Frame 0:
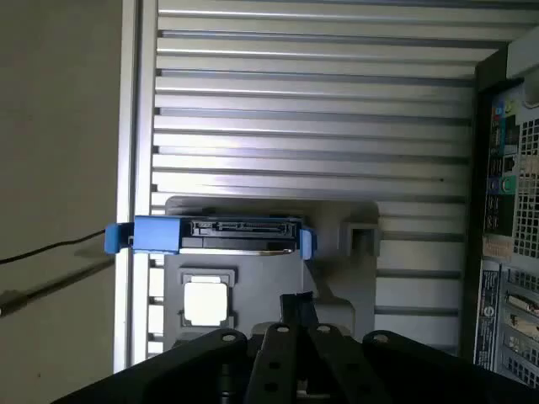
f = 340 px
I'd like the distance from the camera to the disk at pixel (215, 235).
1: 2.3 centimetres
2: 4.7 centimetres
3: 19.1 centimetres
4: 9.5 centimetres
3: 19.1 centimetres
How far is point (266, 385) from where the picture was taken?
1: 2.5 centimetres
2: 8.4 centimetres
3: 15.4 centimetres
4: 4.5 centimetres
2: 8.4 centimetres
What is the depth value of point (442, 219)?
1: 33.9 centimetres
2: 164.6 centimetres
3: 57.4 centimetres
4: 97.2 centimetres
1: 33.9 centimetres
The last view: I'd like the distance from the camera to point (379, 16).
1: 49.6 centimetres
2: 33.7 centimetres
2: 33.7 centimetres
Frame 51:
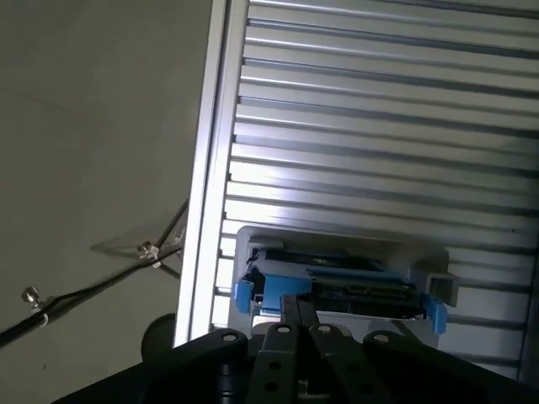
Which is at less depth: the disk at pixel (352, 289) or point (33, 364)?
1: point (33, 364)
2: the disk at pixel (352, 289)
2: the disk at pixel (352, 289)
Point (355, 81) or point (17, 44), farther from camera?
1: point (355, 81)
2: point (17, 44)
2: point (17, 44)
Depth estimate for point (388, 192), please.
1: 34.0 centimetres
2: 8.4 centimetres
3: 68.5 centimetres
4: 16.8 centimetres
1: 34.0 centimetres
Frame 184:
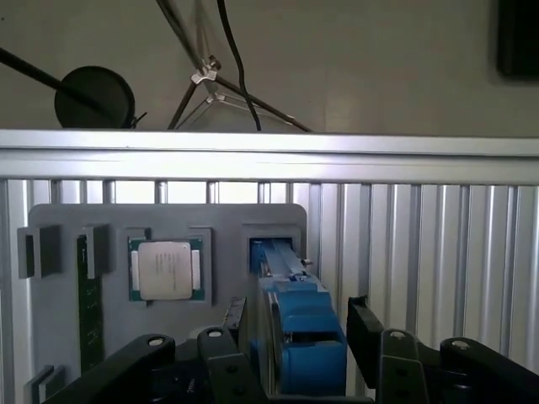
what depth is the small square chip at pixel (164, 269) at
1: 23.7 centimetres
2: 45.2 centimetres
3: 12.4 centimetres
1: 23.7 centimetres
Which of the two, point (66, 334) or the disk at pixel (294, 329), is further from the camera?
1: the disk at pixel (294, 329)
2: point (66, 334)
2: point (66, 334)
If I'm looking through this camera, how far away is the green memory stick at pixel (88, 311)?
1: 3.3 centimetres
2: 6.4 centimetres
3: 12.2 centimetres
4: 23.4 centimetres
4: 23.4 centimetres
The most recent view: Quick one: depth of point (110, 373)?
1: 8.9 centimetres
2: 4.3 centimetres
1: 8.9 centimetres
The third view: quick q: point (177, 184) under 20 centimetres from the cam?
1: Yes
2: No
2: No
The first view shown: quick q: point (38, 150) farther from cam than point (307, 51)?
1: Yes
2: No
1: Yes
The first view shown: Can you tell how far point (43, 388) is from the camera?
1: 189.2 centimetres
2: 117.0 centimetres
2: 117.0 centimetres
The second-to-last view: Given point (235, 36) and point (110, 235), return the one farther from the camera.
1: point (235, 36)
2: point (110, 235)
2: point (110, 235)
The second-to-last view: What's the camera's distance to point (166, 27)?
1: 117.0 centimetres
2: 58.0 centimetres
1: 117.0 centimetres
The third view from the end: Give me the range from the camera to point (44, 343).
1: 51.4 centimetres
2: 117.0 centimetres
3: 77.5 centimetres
2: 117.0 centimetres
